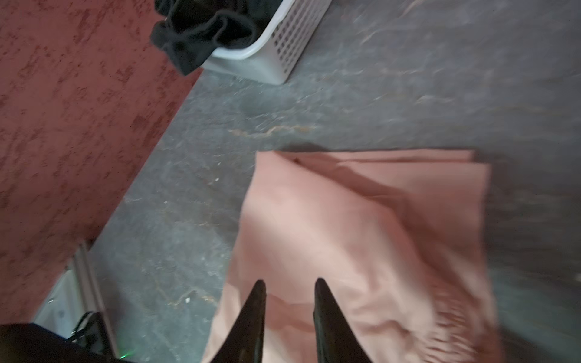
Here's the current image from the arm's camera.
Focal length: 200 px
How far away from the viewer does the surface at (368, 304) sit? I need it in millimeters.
170 millimeters
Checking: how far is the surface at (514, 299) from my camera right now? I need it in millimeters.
166 millimeters
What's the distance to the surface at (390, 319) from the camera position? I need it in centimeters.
16.4 centimeters
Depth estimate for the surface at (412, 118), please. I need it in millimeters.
249 millimeters
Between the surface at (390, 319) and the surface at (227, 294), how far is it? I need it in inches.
6.7 inches
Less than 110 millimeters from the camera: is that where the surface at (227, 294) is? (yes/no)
No
